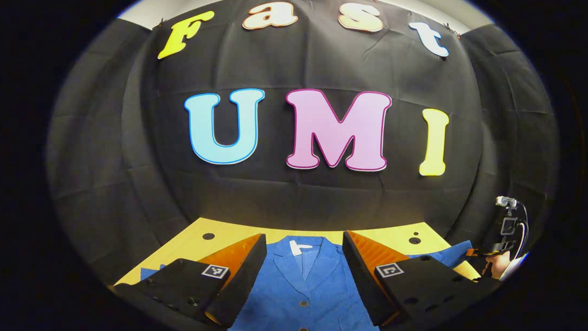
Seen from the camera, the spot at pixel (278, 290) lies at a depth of 37.4 centimeters.
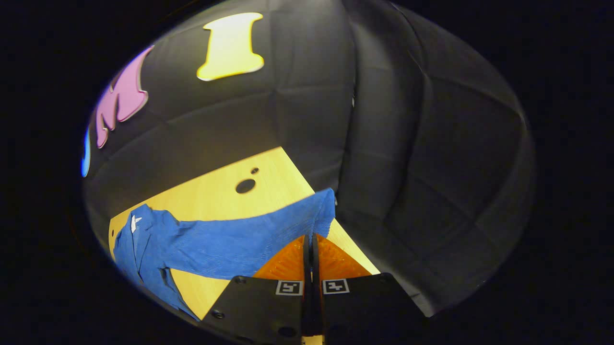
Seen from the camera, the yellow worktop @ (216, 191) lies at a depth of 36.1 centimeters.
